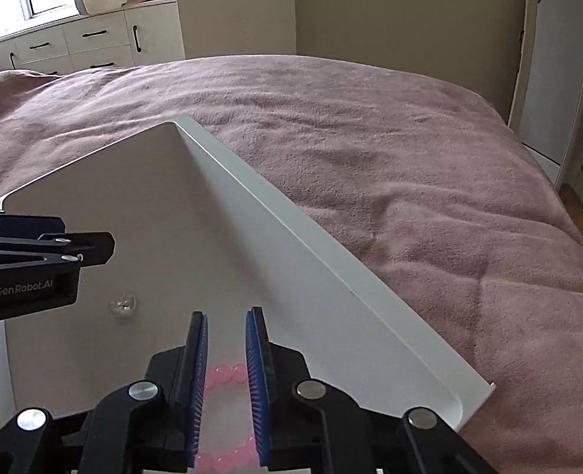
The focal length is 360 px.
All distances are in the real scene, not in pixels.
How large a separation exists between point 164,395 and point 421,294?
227 mm

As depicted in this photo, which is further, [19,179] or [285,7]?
[285,7]

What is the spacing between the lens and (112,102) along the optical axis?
0.500 m

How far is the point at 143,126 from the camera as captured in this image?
43.7 cm

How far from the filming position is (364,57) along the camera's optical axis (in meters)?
1.095

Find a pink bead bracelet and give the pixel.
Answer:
(223, 415)

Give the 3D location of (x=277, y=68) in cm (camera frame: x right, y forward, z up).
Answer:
(-1.5, 56.7, 28.3)

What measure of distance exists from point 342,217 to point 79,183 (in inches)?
8.84

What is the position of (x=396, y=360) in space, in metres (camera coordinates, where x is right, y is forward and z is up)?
(0.046, 0.144, -0.052)

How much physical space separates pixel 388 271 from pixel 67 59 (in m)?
1.789

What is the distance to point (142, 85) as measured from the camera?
536 millimetres

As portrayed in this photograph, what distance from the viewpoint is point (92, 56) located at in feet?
4.434

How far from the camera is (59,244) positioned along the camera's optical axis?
135mm

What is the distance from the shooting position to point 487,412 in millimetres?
187

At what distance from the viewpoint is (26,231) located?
0.165m

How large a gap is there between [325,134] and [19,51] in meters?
1.857

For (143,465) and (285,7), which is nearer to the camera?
(143,465)
